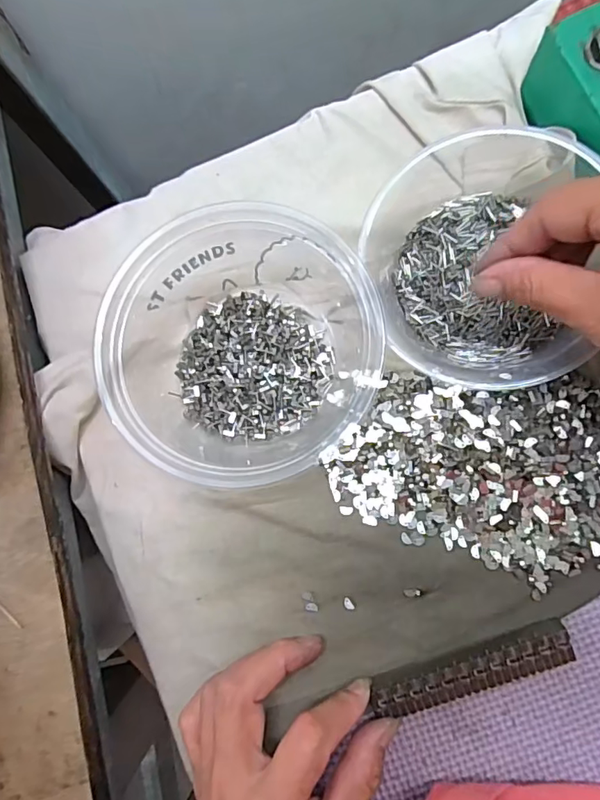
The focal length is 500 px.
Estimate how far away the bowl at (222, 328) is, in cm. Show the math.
Opposite edges: (93, 345), (386, 345)
Physical size ≈ 15.6 cm
Size in pixels = 386 − 93 = 293 px
Distance from the camera = focal length × physical size ÷ size in pixels = 500 × 15.6 ÷ 293 = 26.6 cm
